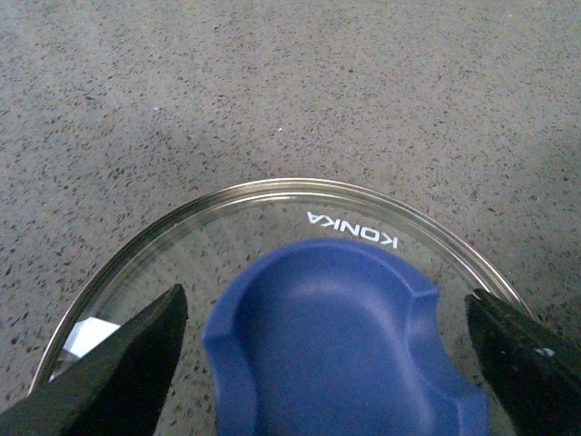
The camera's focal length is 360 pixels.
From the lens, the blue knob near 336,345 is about 8.1 centimetres away.
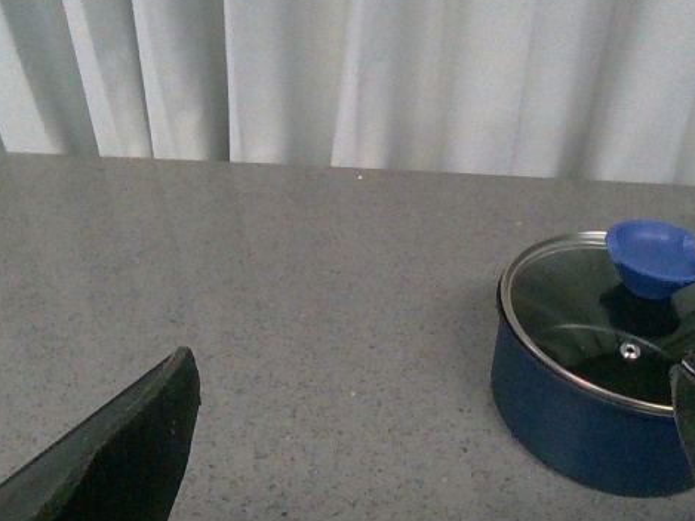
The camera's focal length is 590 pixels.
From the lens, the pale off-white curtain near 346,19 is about 63.6 centimetres away.
